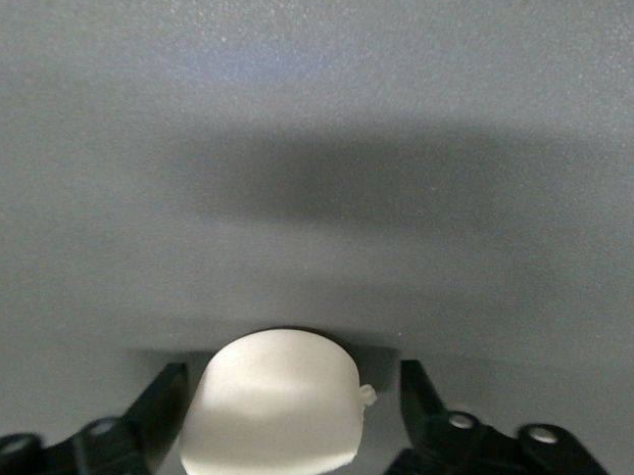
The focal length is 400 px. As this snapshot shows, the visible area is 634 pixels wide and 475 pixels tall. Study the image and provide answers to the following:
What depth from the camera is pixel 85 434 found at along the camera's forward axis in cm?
10.5

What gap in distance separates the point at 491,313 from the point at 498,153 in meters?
0.057

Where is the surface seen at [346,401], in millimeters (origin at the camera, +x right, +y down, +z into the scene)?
(9, 52, 124)

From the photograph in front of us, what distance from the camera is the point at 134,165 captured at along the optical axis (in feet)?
0.414

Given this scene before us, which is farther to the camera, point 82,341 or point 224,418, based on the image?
point 82,341

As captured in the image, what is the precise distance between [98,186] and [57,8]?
0.166 feet

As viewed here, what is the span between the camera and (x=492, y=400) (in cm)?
15.4

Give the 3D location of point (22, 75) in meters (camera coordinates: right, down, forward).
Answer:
(-0.087, -0.048, 0.118)

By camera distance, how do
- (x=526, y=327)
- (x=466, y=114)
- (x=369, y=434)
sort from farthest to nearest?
(x=369, y=434) > (x=526, y=327) > (x=466, y=114)

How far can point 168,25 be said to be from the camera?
4.39 inches

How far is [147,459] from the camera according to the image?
117mm

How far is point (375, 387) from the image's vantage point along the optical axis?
0.505 feet

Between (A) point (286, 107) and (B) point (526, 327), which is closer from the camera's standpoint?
(A) point (286, 107)

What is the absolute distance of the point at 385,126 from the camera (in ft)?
0.390

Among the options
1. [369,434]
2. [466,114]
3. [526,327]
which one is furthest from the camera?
[369,434]

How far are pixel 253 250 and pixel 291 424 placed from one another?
0.056 m

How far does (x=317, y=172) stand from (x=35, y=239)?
0.330 ft

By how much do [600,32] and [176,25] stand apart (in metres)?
0.118

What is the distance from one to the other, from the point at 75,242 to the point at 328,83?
101 millimetres

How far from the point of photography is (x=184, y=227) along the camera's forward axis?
5.23 inches

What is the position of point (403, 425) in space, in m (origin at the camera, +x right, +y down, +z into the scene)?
(0.035, 0.077, 0.160)

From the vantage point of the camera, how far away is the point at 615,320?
139 millimetres

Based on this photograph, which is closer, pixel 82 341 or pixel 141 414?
pixel 141 414
